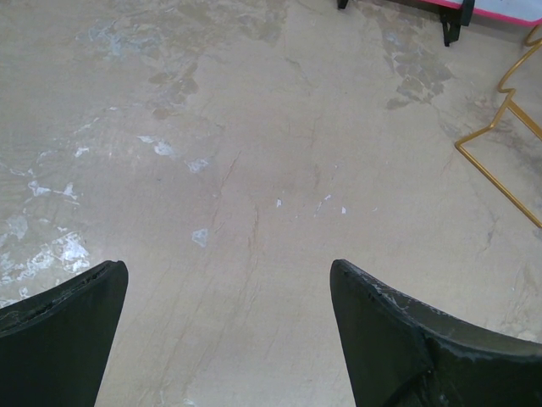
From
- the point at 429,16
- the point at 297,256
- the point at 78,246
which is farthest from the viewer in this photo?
the point at 429,16

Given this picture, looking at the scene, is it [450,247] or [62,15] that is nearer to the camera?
[62,15]

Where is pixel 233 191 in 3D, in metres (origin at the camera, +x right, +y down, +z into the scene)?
(-0.038, -0.012, 0.354)

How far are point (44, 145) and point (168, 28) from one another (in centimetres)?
17.3

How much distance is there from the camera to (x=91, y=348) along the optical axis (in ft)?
0.359

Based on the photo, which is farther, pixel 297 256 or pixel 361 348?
pixel 297 256

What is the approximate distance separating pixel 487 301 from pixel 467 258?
0.051 metres

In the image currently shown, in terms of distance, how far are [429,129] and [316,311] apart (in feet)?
0.845

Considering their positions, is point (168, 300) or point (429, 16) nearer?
point (168, 300)

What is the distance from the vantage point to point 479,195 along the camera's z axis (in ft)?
1.464

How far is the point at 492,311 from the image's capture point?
415mm

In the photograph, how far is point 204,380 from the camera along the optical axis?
1.014 feet

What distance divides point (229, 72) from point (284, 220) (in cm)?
16.6

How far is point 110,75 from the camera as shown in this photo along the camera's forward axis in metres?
0.342

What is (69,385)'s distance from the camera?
0.096 metres

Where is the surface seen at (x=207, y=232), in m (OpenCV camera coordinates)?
(-0.061, 0.027, 0.338)

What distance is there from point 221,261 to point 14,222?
0.180 meters

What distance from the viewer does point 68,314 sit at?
94 mm

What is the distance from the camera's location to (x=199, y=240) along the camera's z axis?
33.4cm

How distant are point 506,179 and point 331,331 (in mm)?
298

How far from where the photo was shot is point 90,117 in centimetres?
32.8

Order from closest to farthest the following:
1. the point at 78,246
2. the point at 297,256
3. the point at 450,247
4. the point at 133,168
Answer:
the point at 78,246 < the point at 133,168 < the point at 297,256 < the point at 450,247

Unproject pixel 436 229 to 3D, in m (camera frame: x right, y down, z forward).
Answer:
(0.183, 0.029, 0.416)
